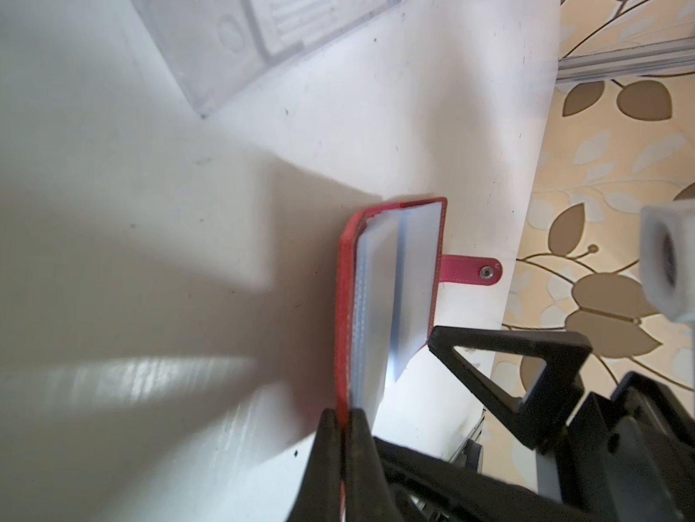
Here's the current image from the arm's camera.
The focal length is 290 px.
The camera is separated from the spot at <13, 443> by 2.2 inches.
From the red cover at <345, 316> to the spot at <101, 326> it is 2.6 inches.
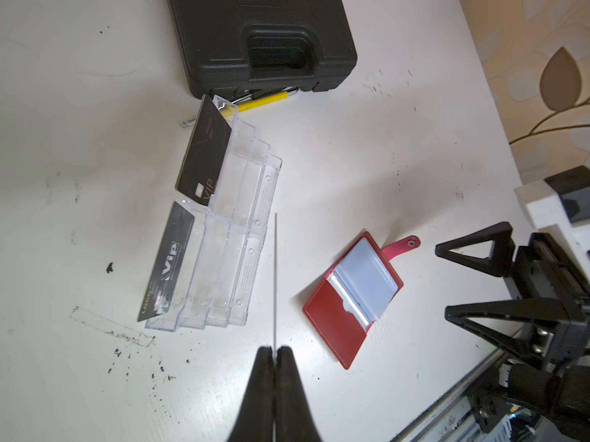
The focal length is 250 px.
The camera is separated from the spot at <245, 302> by 12.2 inches.
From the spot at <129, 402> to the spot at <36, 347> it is 4.1 inches.
